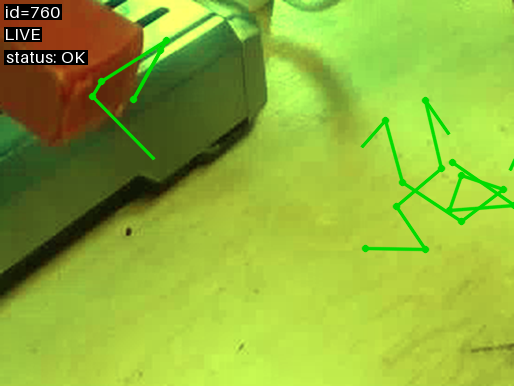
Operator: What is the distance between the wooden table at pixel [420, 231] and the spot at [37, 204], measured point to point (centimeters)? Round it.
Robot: They're about 16 centimetres apart.
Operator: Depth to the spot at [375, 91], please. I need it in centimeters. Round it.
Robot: 51 centimetres or so.
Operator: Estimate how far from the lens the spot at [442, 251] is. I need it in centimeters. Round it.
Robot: It's about 44 centimetres away.
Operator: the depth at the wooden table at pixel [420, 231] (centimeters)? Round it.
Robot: It's roughly 45 centimetres from the lens.
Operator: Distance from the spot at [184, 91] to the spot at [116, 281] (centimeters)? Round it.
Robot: I get 7 centimetres.
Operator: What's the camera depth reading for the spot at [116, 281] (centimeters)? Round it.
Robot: Depth: 40 centimetres.
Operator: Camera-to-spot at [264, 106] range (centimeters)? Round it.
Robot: Depth: 49 centimetres.
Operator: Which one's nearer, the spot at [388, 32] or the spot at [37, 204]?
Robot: the spot at [37, 204]
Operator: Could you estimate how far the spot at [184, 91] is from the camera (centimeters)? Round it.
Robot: Maybe 41 centimetres.
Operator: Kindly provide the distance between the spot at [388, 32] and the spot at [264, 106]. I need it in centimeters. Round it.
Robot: It comes to 9 centimetres.
